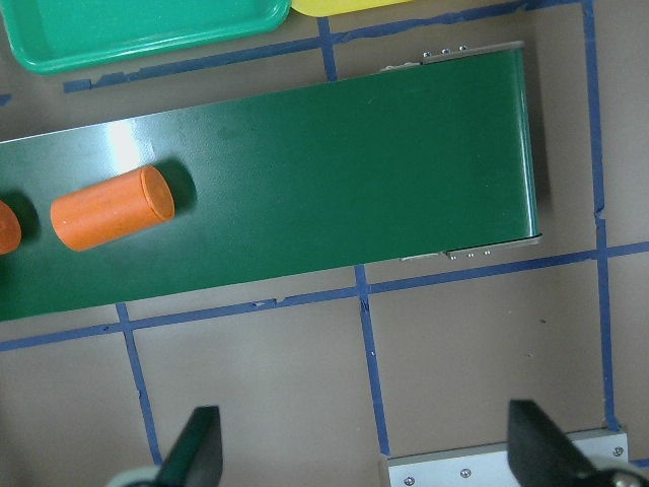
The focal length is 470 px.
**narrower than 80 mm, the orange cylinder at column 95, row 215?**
Yes

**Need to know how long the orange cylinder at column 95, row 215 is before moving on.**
92 mm

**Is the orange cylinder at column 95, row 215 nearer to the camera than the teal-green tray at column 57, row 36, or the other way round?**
The orange cylinder

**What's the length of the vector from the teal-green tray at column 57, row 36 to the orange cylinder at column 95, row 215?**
194 mm

